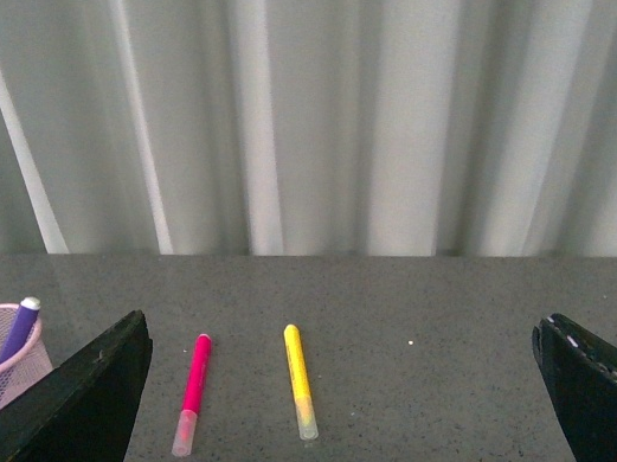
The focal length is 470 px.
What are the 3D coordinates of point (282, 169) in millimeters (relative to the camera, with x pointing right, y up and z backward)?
(-32, 74, -575)

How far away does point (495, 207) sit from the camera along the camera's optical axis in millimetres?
610

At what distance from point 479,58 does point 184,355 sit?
1.521 feet

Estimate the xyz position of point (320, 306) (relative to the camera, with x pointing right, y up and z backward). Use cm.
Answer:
(1.4, -8.8, -55.5)

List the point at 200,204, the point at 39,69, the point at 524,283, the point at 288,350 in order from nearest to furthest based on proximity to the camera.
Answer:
the point at 288,350, the point at 39,69, the point at 524,283, the point at 200,204

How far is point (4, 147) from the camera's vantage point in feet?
2.029

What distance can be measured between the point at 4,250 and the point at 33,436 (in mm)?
757

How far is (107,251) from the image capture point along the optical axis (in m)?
0.697

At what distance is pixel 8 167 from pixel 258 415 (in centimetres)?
49.9

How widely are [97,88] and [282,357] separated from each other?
408 millimetres

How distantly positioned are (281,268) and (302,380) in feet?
0.665

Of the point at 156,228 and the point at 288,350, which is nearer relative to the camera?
the point at 288,350

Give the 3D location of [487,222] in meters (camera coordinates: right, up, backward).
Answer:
(0.236, 0.012, -0.627)

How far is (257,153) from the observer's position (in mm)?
570

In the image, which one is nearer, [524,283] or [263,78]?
[263,78]

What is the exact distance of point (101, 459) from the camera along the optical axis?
81mm

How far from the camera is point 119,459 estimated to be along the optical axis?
0.287 ft

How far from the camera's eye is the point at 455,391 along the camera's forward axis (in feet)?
1.461

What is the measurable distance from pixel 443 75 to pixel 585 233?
0.327 metres

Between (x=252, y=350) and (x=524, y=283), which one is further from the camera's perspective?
(x=524, y=283)

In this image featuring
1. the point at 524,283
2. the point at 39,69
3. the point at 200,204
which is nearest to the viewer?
the point at 39,69

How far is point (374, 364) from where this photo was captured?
47.6 centimetres

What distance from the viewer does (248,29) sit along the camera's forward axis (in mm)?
497
